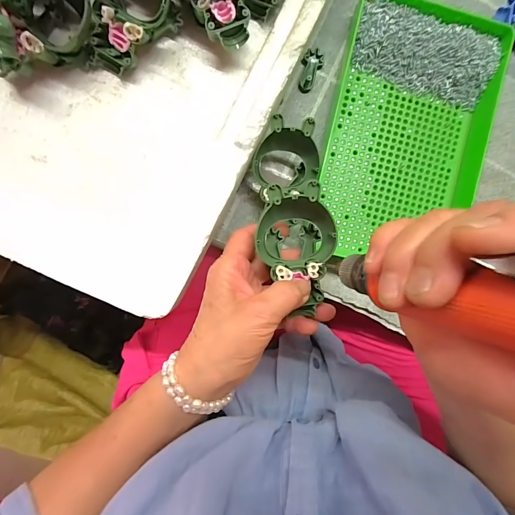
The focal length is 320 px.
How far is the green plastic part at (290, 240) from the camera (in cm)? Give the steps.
Endpoints: (316, 181), (294, 315)
Real span ≈ 10.8 cm
Span in the image = √((316 − 294)² + (315 − 181)²) = 136 px
Distance from the camera = focal length × real span ÷ span in the image = 320 × 10.8 ÷ 136 = 25.4 cm
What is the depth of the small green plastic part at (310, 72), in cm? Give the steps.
Endpoints: (318, 49), (299, 90)
Real span ≈ 4.5 cm
Span in the image = √((318 − 299)² + (90 − 49)²) = 45 px
Distance from the camera = focal length × real span ÷ span in the image = 320 × 4.5 ÷ 45 = 32.0 cm
